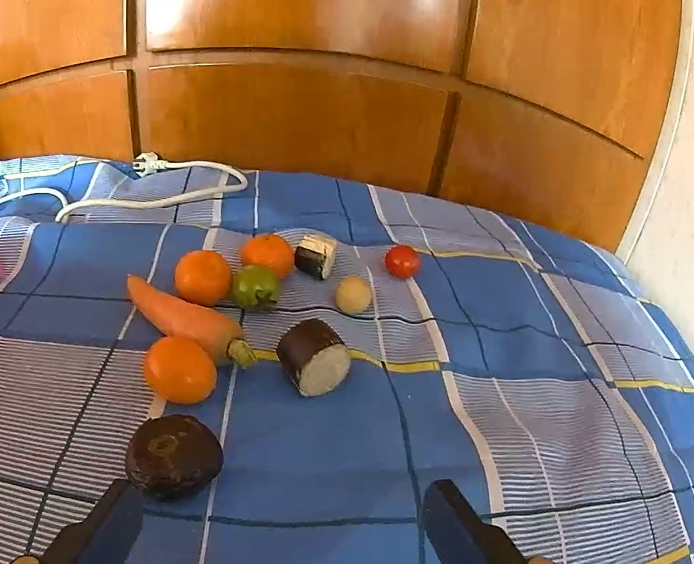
Find the distance between the surface at (223,438) and the camera. Answer in metres. approx. 0.178 meters
distance the surface at (605,458) and the surface at (90,287)
Answer in metres. approx. 0.376 meters
Could you check if the surface at (169,384) is closer to the camera than 0.093 meters? no
is the surface at (182,340) closer than 0.09 meters to the camera no
how far is it the surface at (169,384) to the surface at (465,153)
Answer in metres. approx. 0.473 meters
What's the 3D distance the surface at (163,411) to the surface at (223,438) in metres? approx. 0.037 meters
Say the depth of the surface at (163,411). Answer in metres. approx. 0.185 meters
